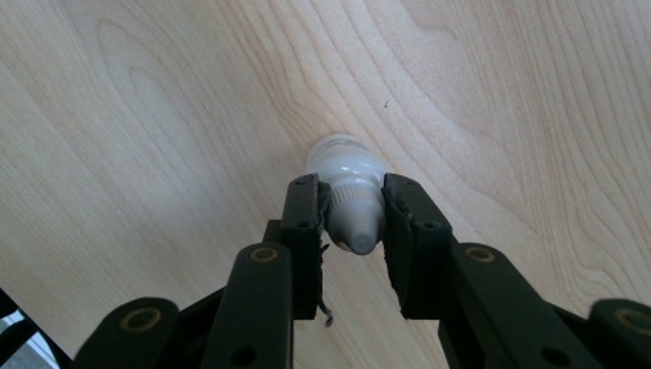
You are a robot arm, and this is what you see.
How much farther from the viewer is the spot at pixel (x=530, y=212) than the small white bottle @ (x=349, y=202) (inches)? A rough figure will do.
The spot at pixel (x=530, y=212) sits 3 inches further back.
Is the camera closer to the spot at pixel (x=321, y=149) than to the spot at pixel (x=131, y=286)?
Yes.
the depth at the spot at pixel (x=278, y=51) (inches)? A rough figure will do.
The spot at pixel (x=278, y=51) sits about 6 inches away.
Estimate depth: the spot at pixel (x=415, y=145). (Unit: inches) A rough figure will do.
About 6 inches.
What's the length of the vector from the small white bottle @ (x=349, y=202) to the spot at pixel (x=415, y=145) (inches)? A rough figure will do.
Roughly 3 inches in a straight line.
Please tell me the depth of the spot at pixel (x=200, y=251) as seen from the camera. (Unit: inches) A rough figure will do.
About 7 inches.
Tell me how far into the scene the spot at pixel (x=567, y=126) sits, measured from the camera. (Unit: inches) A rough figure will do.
Close to 6 inches.
